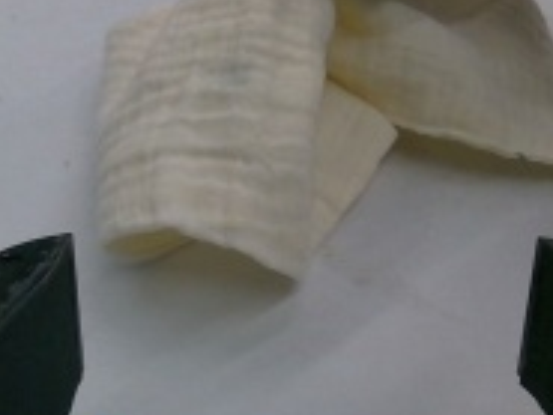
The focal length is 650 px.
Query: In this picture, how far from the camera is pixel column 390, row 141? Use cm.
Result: 26cm
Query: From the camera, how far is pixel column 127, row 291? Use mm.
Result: 203mm
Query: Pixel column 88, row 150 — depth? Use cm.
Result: 25cm
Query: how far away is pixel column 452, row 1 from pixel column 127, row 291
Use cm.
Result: 17cm
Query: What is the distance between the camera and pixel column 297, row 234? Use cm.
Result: 20cm
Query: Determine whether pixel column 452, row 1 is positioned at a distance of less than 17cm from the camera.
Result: nope
